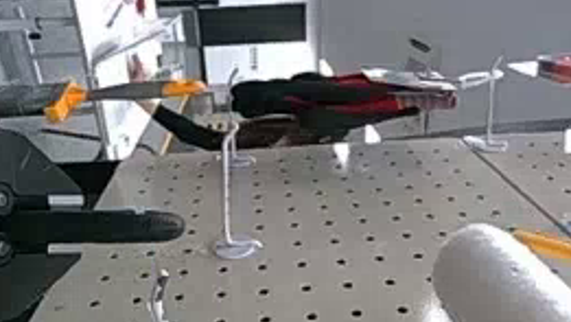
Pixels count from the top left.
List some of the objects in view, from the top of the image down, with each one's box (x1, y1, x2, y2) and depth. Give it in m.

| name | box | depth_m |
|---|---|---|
| white metal hook | [464, 55, 508, 153] | 0.530 |
| white metal hook | [214, 123, 263, 258] | 0.373 |

